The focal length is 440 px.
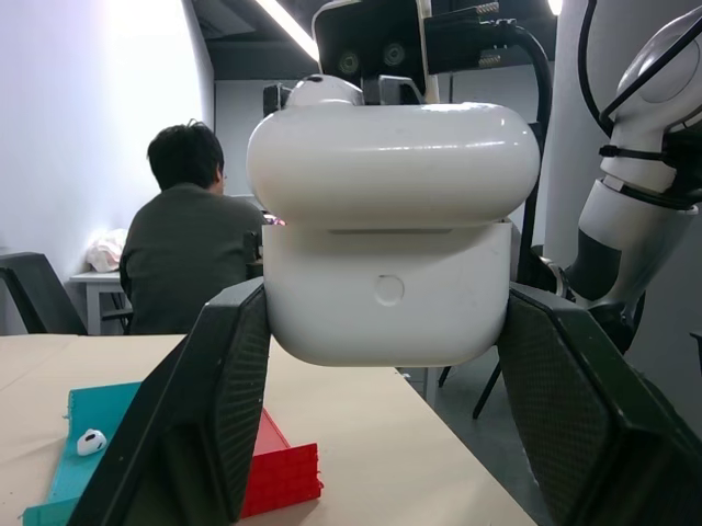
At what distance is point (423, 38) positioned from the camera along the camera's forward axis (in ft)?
0.548

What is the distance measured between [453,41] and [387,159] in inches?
5.02

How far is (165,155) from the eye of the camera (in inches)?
42.94

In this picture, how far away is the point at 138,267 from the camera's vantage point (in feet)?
3.419

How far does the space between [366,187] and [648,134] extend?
0.959ft

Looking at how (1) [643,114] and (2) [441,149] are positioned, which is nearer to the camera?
(2) [441,149]

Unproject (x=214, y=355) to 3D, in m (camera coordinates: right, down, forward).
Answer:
(-0.021, 0.014, 0.067)

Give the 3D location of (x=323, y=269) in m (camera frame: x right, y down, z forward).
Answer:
(-0.005, 0.001, 0.085)

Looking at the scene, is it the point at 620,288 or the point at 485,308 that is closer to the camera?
the point at 485,308

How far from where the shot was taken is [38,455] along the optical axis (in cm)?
32.9

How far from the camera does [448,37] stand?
16.8 centimetres

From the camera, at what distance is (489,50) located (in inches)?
7.24

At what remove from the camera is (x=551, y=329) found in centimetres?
7.2

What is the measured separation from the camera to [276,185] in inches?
2.84

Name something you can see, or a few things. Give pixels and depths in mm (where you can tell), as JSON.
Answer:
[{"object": "person", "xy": [188, 252]}, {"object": "white case", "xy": [391, 285], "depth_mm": 85}]

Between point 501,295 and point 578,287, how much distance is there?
0.999 feet

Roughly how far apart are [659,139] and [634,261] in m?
0.087

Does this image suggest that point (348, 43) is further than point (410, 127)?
Yes
